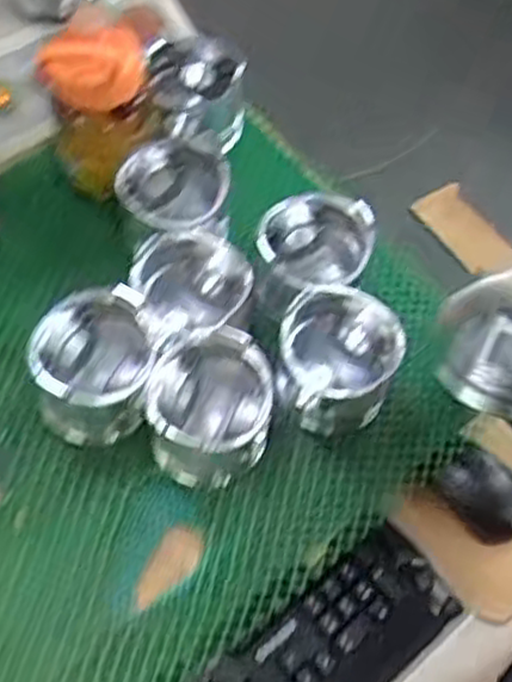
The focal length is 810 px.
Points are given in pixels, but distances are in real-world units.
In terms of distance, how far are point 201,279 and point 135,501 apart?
183 millimetres

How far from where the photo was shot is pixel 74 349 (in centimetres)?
63.2

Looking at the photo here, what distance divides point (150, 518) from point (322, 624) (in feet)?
0.571

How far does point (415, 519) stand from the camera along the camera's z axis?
71.9 cm

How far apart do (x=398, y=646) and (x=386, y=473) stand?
0.496ft

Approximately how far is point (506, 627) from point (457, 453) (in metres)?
0.147

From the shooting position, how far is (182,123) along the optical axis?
0.725 meters

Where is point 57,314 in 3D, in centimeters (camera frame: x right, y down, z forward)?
(-14.9, -2.0, 60.9)

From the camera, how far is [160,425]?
57.3 centimetres

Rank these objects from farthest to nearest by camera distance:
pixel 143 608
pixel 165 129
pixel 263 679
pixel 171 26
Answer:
pixel 171 26
pixel 165 129
pixel 263 679
pixel 143 608

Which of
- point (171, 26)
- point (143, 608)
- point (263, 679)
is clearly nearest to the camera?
point (143, 608)

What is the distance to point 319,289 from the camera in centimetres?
62.8

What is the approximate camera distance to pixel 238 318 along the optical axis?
0.713 meters

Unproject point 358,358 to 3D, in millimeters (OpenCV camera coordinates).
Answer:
(83, 14, 652)

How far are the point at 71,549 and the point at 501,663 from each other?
0.357 metres

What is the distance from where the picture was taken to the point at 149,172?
2.270 feet

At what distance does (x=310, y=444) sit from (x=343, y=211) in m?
0.197

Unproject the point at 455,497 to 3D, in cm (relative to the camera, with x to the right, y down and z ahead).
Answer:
(16.7, 13.1, 68.4)

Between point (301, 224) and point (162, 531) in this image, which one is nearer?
point (162, 531)

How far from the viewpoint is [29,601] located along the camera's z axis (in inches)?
24.00

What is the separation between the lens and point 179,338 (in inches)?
23.95

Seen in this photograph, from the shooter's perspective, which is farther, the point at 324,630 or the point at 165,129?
the point at 165,129

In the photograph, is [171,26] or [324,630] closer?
[324,630]
